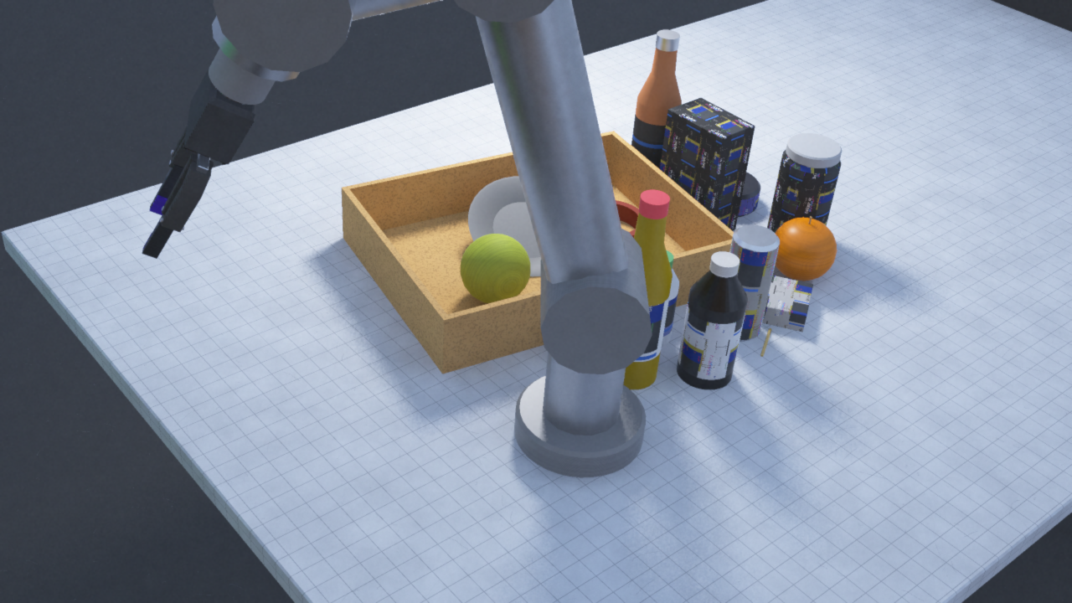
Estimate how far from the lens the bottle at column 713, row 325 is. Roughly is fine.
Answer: about 130 centimetres
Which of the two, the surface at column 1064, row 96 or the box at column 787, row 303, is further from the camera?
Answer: the surface at column 1064, row 96
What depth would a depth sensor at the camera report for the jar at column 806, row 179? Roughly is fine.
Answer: about 152 centimetres
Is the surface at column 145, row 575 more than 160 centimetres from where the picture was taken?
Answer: yes
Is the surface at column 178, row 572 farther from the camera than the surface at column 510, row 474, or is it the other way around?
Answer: the surface at column 178, row 572
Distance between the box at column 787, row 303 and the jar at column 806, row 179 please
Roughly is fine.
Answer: about 17 centimetres
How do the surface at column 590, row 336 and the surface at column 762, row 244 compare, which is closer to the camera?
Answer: the surface at column 590, row 336
